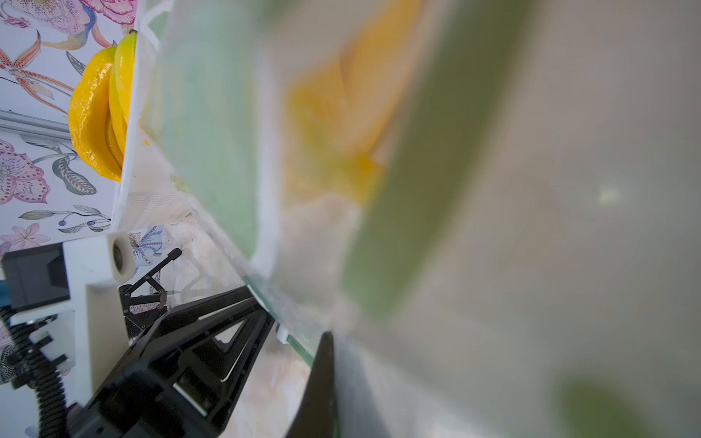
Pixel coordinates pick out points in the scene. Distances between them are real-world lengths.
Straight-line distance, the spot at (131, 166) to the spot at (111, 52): 0.23 m.
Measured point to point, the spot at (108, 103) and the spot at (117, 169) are 0.09 m apart.
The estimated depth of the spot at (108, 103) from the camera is 0.34 m.
